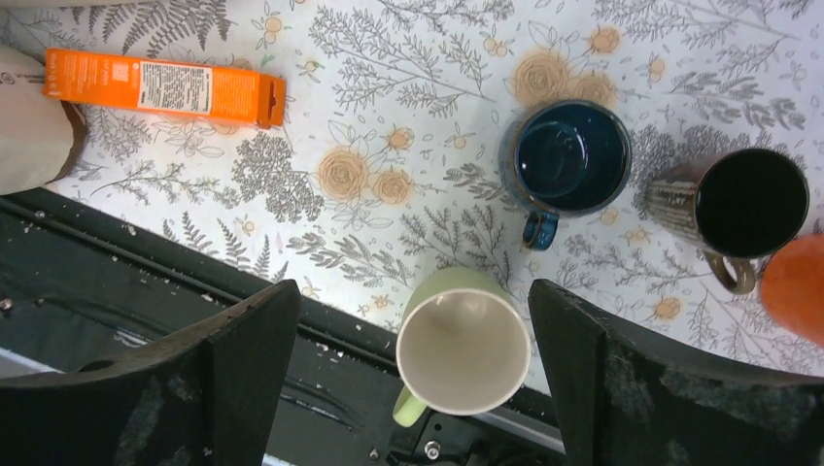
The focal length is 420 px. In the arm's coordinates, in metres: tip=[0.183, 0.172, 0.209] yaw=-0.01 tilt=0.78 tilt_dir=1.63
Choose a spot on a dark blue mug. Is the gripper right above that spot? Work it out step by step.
Dark blue mug: pixel (565, 146)
Spot straight below the gripper: (434, 235)
Offset right in the image ~ 0.102 m
Offset up in the image ~ 0.071 m
Image right, in the arm's axes = (cos(yaw), sin(yaw)) = (cos(-0.01), sin(-0.01)) = (1.000, -0.010)
Image up, in the arm's axes = (-sin(yaw), cos(yaw)) = (0.010, 1.000)
Move = offset right * image right + offset up * image up = 0.102 * (1.000, -0.010) + 0.071 * (0.010, 1.000) = (0.103, 0.070) m
New position = tip + move = (0.183, 0.172) + (0.103, 0.070) = (0.286, 0.242) m
Distance to move = sqrt(0.103**2 + 0.070**2) = 0.125 m
Lined up (within 0.02 m)? 0.125 >= 0.02, so no
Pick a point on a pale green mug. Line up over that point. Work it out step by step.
Pale green mug: pixel (464, 345)
Spot straight below the gripper: (434, 235)
Offset right in the image ~ 0.024 m
Offset up in the image ~ -0.081 m
Image right, in the arm's axes = (cos(yaw), sin(yaw)) = (cos(-0.01), sin(-0.01)) = (1.000, -0.010)
Image up, in the arm's axes = (-sin(yaw), cos(yaw)) = (0.010, 1.000)
Move = offset right * image right + offset up * image up = 0.024 * (1.000, -0.010) + (-0.081) * (0.010, 1.000) = (0.023, -0.081) m
New position = tip + move = (0.183, 0.172) + (0.023, -0.081) = (0.206, 0.091) m
Distance to move = sqrt(0.023**2 + (-0.081)**2) = 0.084 m
Lined up before the move (within 0.02 m)? 0.084 >= 0.02, so no
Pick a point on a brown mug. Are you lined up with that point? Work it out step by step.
Brown mug: pixel (728, 201)
Spot straight below the gripper: (434, 235)
Offset right in the image ~ 0.214 m
Offset up in the image ~ 0.027 m
Image right, in the arm's axes = (cos(yaw), sin(yaw)) = (cos(-0.01), sin(-0.01)) = (1.000, -0.010)
Image up, in the arm's axes = (-sin(yaw), cos(yaw)) = (0.010, 1.000)
Move = offset right * image right + offset up * image up = 0.214 * (1.000, -0.010) + 0.027 * (0.010, 1.000) = (0.214, 0.025) m
New position = tip + move = (0.183, 0.172) + (0.214, 0.025) = (0.397, 0.197) m
Distance to move = sqrt(0.214**2 + 0.025**2) = 0.215 m
Lined up (within 0.02 m)? 0.215 >= 0.02, so no
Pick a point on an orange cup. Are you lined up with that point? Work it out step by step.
Orange cup: pixel (794, 274)
Spot straight below the gripper: (434, 235)
Offset right in the image ~ 0.266 m
Offset up in the image ~ -0.027 m
Image right, in the arm's axes = (cos(yaw), sin(yaw)) = (cos(-0.01), sin(-0.01)) = (1.000, -0.010)
Image up, in the arm's axes = (-sin(yaw), cos(yaw)) = (0.010, 1.000)
Move = offset right * image right + offset up * image up = 0.266 * (1.000, -0.010) + (-0.027) * (0.010, 1.000) = (0.266, -0.030) m
New position = tip + move = (0.183, 0.172) + (0.266, -0.030) = (0.449, 0.142) m
Distance to move = sqrt(0.266**2 + (-0.030)**2) = 0.268 m
Lined up (within 0.02 m)? 0.268 >= 0.02, so no
